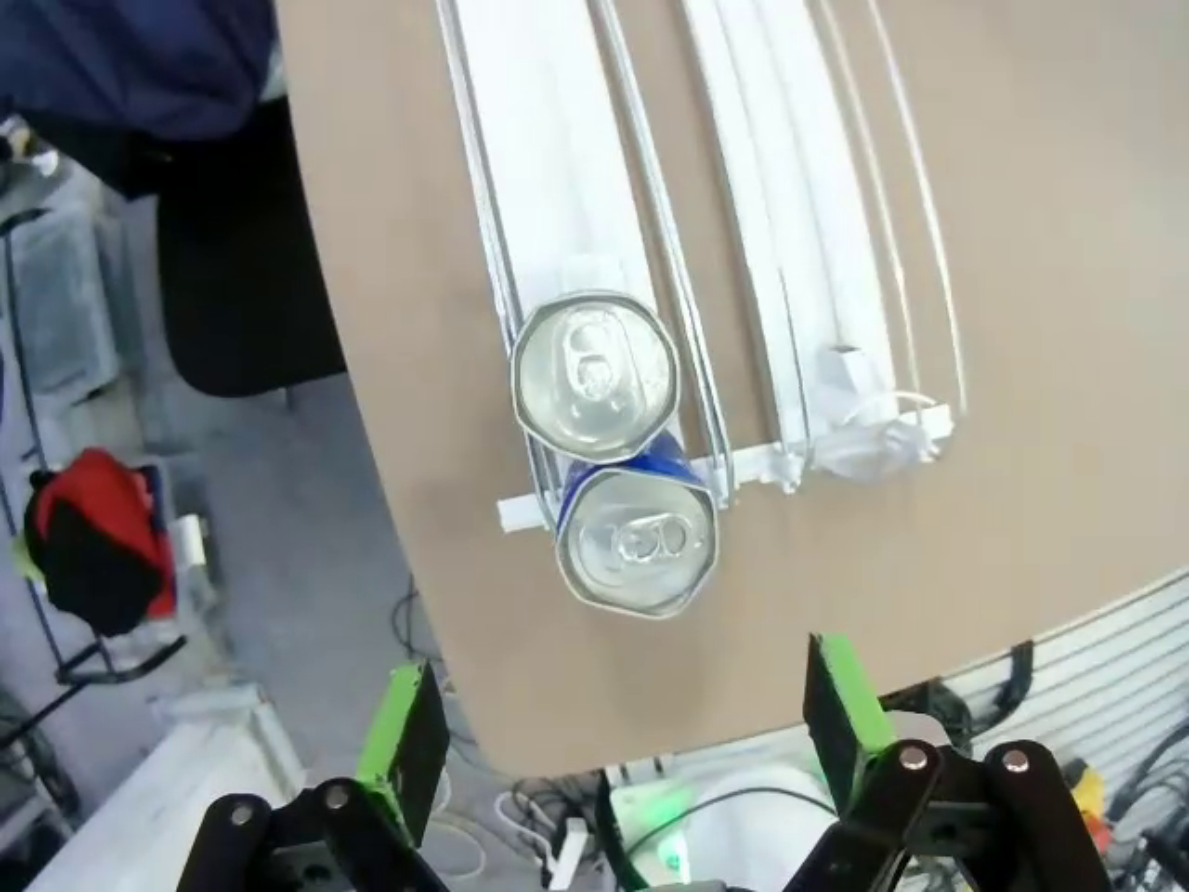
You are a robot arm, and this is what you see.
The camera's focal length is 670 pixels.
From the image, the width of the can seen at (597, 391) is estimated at 49 mm.
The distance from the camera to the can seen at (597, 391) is 196 mm.
